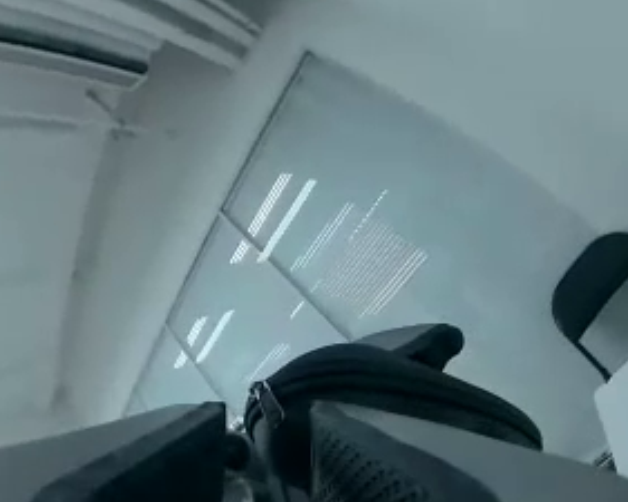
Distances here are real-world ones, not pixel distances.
Distance from pixel 293,119 to pixel 559,277? A rough figure will do.
1.5 meters
Along the viewing direction, how far away is pixel 293,119? A rough figure will do.
1.8 meters
What is the distance between the camera and pixel 287,139? A rough figure will do.
1.8 meters
What's the distance from my viewpoint to pixel 7,70? A rough figure will do.
1.4 meters
Please report the distance between the lens and pixel 519,349. A rough figure will do.
1.4 meters
Depth order question: does pixel 559,277 come after pixel 188,36 going away from the camera? Answer yes or no.
no
Given 5 meters, is pixel 81,213 nearer the camera than that? Answer yes or no.
yes
How far does pixel 188,36 sit from pixel 7,70? A rough figure will do.
1.2 meters
